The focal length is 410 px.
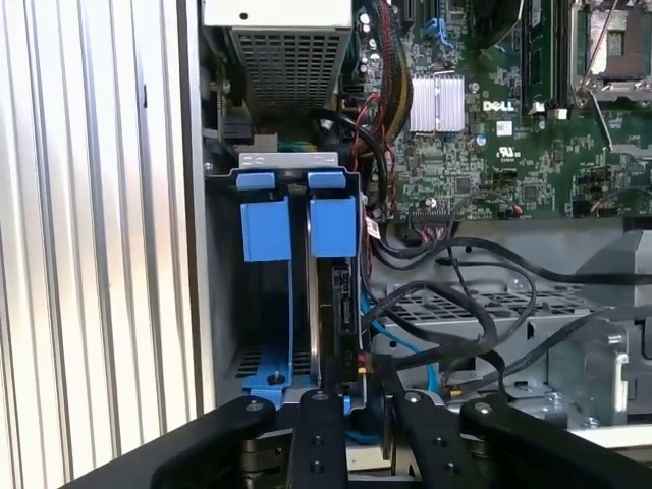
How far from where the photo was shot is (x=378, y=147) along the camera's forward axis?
249 mm

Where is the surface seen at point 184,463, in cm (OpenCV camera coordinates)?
(-2.9, 4.4, 8.3)

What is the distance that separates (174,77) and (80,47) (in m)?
0.074

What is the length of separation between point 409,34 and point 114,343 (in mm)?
342

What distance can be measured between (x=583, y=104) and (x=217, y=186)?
31.5cm

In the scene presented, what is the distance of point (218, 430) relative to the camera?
92mm

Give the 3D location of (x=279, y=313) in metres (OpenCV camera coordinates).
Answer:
(-0.036, 0.050, 0.318)

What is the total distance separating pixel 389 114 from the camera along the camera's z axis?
0.845 feet

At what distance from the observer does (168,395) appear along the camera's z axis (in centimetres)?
33.2

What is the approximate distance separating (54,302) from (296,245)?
0.788 ft

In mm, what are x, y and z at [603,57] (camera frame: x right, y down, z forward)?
(230, -159, 329)

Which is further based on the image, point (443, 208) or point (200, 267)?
point (443, 208)

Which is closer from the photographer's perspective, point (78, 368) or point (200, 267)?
point (200, 267)

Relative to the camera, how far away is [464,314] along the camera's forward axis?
0.267 meters

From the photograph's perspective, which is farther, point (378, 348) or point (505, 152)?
point (505, 152)

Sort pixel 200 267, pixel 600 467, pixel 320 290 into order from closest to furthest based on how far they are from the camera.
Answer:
pixel 600 467
pixel 200 267
pixel 320 290

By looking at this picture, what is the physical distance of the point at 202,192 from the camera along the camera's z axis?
167 mm

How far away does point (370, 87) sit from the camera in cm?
31.3

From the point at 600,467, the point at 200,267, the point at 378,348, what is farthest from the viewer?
the point at 378,348

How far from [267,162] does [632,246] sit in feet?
0.810

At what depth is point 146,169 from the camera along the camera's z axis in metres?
0.322

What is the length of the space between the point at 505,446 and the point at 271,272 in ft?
0.808

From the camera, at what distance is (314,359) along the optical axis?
7.71 inches
